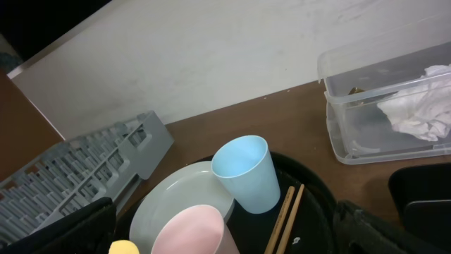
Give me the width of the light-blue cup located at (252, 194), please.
roughly 65 mm
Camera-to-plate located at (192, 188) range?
roughly 414 mm
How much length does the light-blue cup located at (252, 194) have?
roughly 101 mm
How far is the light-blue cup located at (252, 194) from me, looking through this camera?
roughly 277 mm
